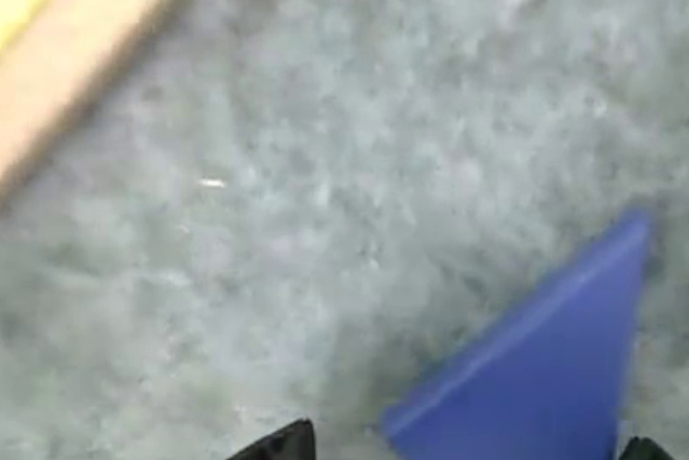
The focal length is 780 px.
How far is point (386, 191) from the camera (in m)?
0.126
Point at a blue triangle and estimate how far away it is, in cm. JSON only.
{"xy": [508, 431], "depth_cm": 12.5}
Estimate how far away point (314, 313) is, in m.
0.133
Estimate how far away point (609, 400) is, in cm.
12.4
